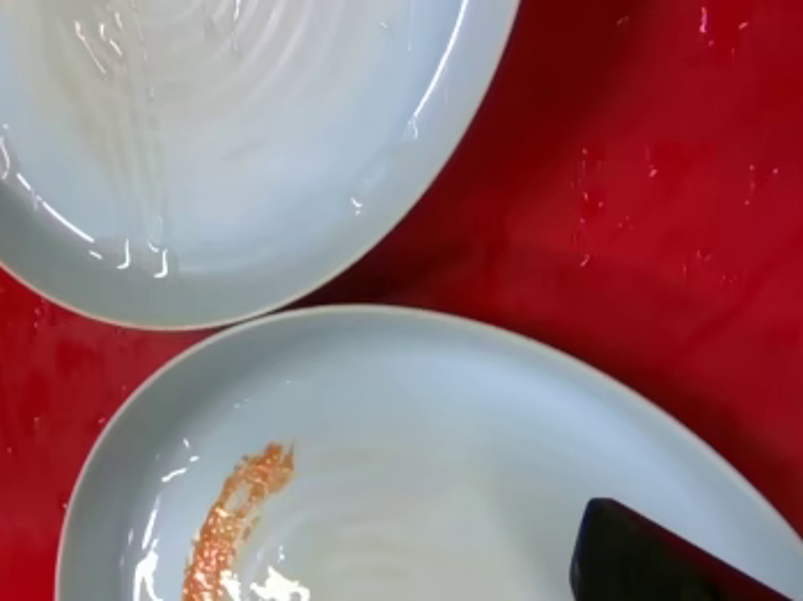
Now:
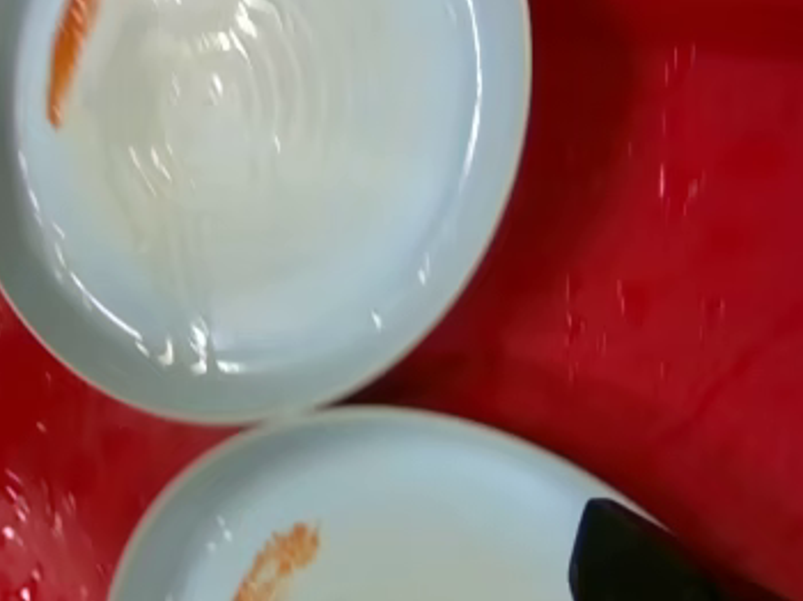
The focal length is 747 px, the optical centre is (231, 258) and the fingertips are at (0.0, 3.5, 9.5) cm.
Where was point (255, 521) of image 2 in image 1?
[223, 442]
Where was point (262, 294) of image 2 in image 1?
[227, 184]
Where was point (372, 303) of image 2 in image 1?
[352, 187]
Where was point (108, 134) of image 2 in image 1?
[49, 6]
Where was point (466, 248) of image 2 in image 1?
[458, 113]
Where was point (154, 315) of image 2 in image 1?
[108, 215]
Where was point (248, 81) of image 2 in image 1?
out of view
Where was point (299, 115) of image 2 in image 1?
out of view
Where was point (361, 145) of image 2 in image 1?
out of view
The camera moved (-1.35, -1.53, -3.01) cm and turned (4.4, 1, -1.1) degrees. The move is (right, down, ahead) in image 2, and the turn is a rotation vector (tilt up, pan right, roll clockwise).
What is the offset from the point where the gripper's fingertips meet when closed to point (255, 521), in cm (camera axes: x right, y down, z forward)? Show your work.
Match in image 1: (223, 442)
Lens distortion: small
With the camera's turn undone = (223, 442) rotated by (-4.4, -1, 1.1) degrees = (205, 504)
Shift in x = 205 - 255 = -50 px
Pixels from centre = 205 - 231 = -26 px
Depth = (focal length * move right - pixels from centre * move ahead) / shift = (747 * (-1.35) - (-26) * (-3.01)) / (-50) = (-1008.45 - 78.26) / (-50) = -1086.71 / (-50) = 21.7 cm
Right of the camera = (x - centre x) * depth / focal length = (255 - 231) * 21.7 / 747 = 0.7 cm
Down from the camera = (y - centre y) * depth / focal length = (521 - 258) * 21.7 / 747 = 7.6 cm
Offset = (right, down, depth) - fingertips = (0.7, 7.6, 21.7) - (0.0, 3.5, 9.5) = (0.7, 4.1, 12.2) cm
Between the fingers? no
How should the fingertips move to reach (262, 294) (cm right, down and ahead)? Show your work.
Match in image 1: (227, 184)
Lens distortion: small
With the camera's turn undone = (227, 184) rotated by (-4.4, -1, 1.1) degrees = (215, 241)
Shift in y = 241 - 294 = -53 px
Pixels from centre = 241 - 258 = -17 px
Depth = (focal length * move down - pixels from centre * move ahead) / shift = (747 * (-1.53) - (-17) * (-3.01)) / (-53) = (-1142.91 - 51.17) / (-53) = -1194.08 / (-53) = 22.5 cm
Right of the camera = (x - centre x) * depth / focal length = (262 - 231) * 22.5 / 747 = 0.9 cm
Down from the camera = (y - centre y) * depth / focal length = (294 - 258) * 22.5 / 747 = 1.1 cm
Offset = (right, down, depth) - fingertips = (0.9, 1.1, 22.5) - (0.0, 3.5, 9.5) = (0.9, -2.4, 13.0) cm
Between the fingers? no
